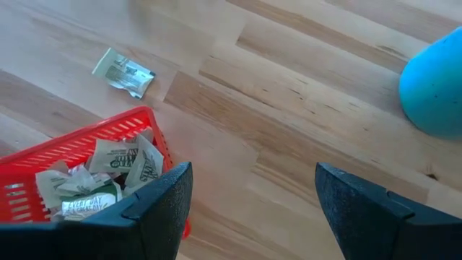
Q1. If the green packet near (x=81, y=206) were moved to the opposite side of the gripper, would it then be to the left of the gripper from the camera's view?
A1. no

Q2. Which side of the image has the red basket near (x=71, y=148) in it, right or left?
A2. left

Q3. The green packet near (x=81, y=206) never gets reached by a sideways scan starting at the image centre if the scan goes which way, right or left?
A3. right

